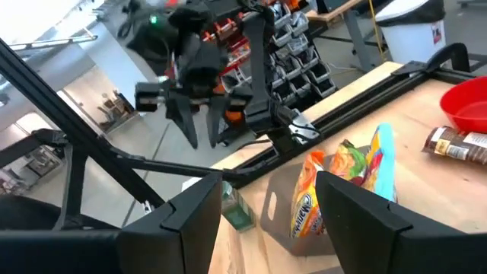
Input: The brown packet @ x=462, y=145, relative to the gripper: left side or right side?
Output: Right.
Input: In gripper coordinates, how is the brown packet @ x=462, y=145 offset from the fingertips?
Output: 314mm to the right, 82mm down, 243mm forward.
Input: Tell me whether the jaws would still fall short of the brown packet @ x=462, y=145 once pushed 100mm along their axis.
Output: Yes.
